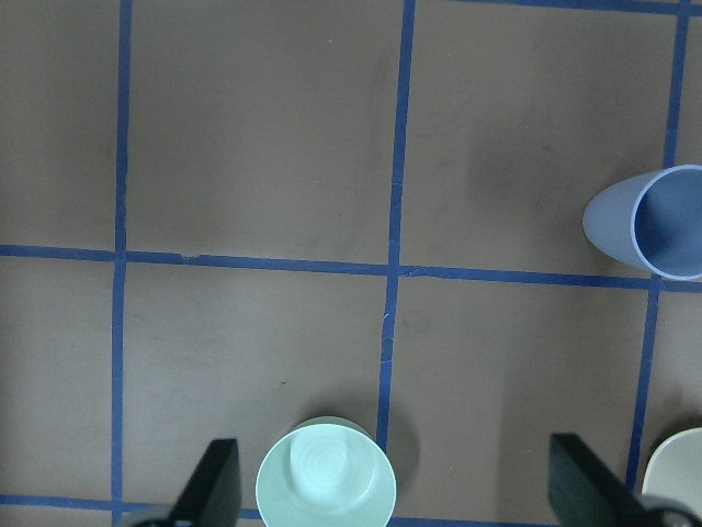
What's the distance to point (362,222) from the camera position?
45.3 cm.
What's the straight distance from point (362,222) over to the mint-green bowl at (326,478)?
Somewhere around 23.9 cm.
depth of the mint-green bowl at (326,478)
Roughly 47.4 cm from the viewpoint.
How far does point (272,161) lie from the point of view of this shot?
Roughly 44.8 cm.
Say the depth of point (364,68).
Close to 43.9 cm.
I want to know how far point (357,110) is from the camera.
44.3 cm or so.
